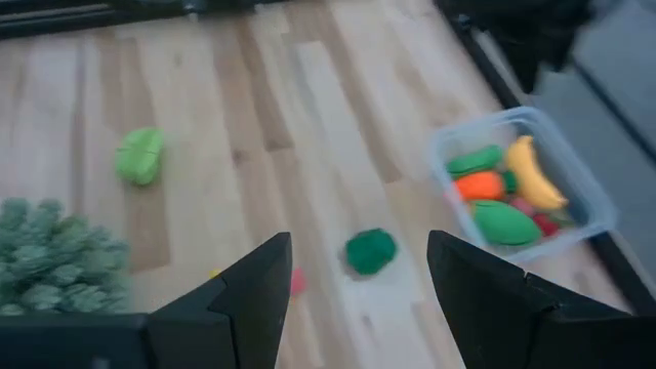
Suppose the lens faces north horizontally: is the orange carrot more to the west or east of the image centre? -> east
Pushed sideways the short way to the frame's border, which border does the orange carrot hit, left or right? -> right
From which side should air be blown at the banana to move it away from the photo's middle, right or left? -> left
